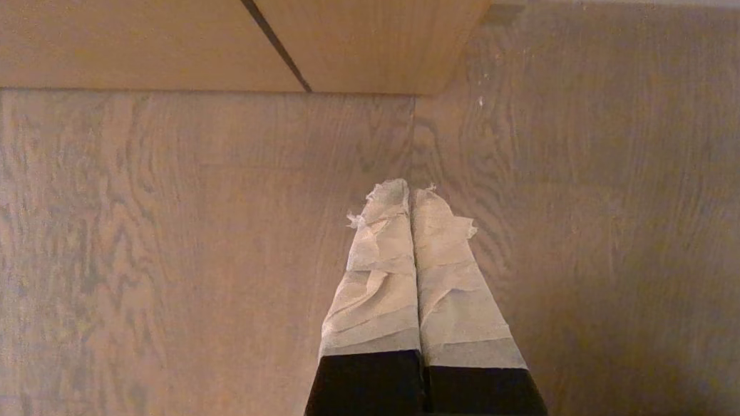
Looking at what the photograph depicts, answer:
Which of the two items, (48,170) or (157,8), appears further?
(48,170)

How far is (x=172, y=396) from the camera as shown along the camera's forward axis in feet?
1.93

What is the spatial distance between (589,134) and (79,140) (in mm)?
637

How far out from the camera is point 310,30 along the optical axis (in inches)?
13.91

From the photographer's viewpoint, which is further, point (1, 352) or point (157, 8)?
point (1, 352)

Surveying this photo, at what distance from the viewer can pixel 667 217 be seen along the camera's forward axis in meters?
0.57

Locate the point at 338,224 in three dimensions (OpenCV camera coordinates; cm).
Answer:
(-4.0, 2.1, 57.8)

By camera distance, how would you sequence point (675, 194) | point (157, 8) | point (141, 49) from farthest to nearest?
point (675, 194)
point (141, 49)
point (157, 8)

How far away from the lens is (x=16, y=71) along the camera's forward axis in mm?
490

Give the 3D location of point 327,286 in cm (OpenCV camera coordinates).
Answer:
(-5.4, 9.9, 57.9)

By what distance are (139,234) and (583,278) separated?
560 mm

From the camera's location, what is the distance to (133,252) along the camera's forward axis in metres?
0.58

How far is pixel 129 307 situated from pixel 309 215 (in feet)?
0.86

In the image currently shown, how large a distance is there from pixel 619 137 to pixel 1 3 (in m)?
0.61

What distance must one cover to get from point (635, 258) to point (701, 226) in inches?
3.46

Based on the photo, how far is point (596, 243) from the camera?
1.878 ft

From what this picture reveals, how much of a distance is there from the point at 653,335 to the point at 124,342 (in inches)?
26.34

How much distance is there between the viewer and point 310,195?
57.8cm

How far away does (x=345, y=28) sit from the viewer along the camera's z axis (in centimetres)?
34.5

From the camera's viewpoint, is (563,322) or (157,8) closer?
(157,8)

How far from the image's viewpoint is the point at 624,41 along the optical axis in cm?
56.6

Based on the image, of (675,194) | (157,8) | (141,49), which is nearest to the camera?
(157,8)

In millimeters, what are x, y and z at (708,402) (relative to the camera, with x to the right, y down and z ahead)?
(419, 241, 574)
